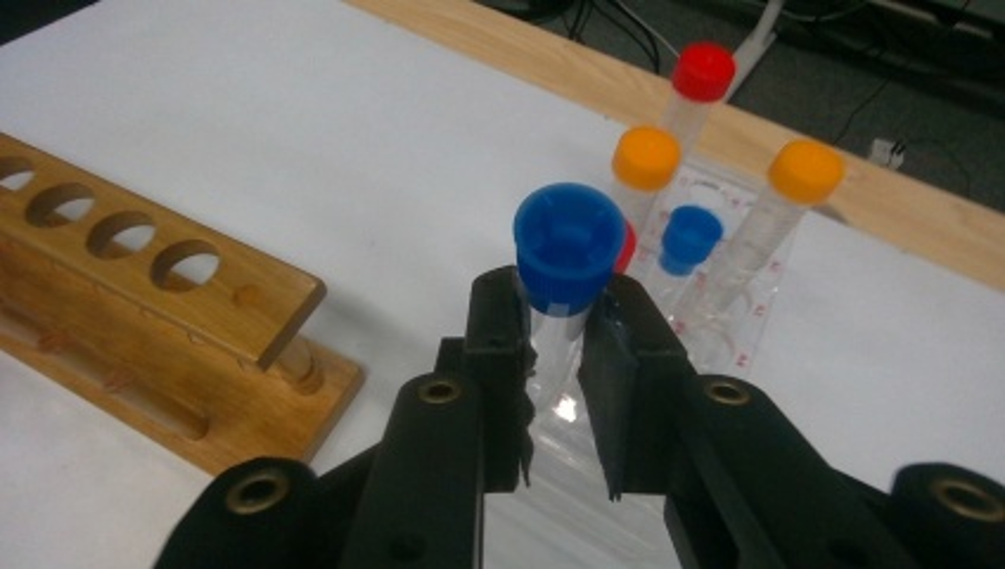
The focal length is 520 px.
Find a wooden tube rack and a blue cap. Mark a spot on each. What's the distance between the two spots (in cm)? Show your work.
Wooden tube rack: at (93, 328), depth ≈ 23.9 cm
Blue cap: at (693, 233), depth ≈ 15.4 cm
Difference in the image plane ≈ 25.1 cm
Depth difference = 23.9 − 15.4 = 8.5 cm
Distance = √(difference in the image plane² + depth difference²) = √(25.1² + 8.5²) = 26.5 cm
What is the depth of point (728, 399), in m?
0.070
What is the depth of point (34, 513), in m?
0.210
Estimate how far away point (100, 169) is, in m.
0.313
